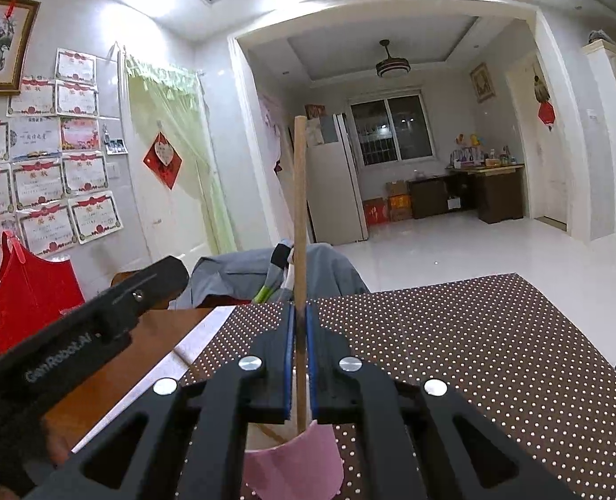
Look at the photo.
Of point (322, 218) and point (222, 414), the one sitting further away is point (322, 218).
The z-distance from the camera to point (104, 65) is 1.00 metres.
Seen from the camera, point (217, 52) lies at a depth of 2.02 metres.
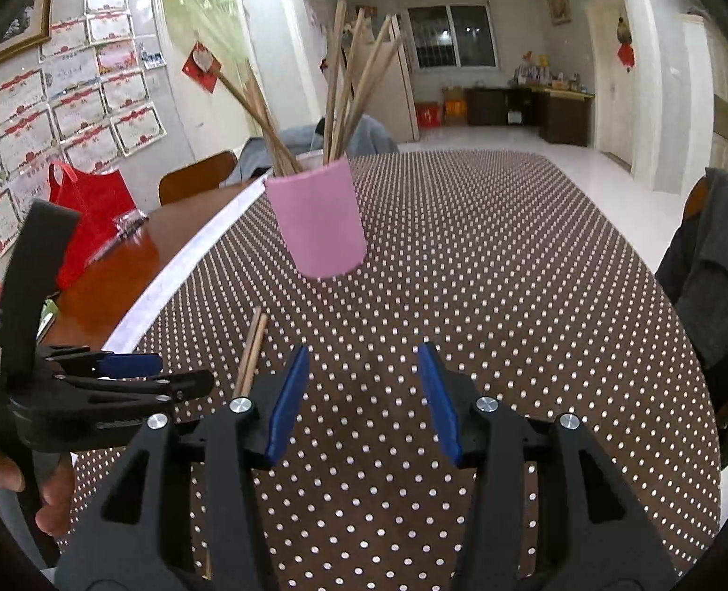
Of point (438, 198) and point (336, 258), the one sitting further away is point (438, 198).
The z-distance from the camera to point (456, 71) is 3.29 metres.
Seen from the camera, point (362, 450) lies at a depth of 0.17 metres.
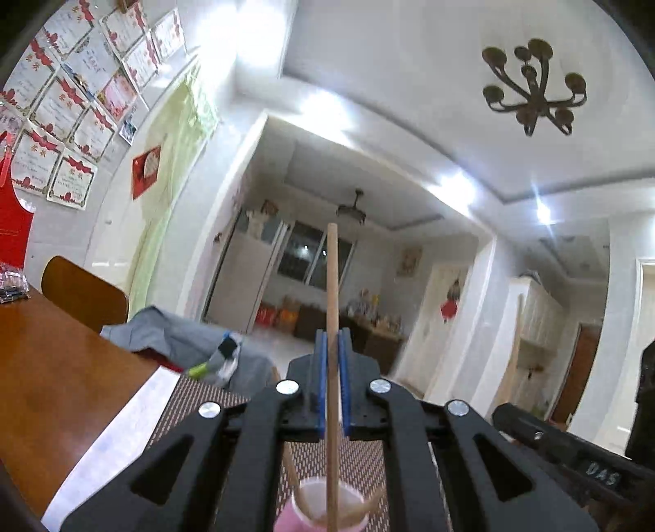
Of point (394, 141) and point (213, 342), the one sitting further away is point (394, 141).
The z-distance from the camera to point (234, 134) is 1.96 metres.
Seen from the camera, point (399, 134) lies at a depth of 2.01 metres.
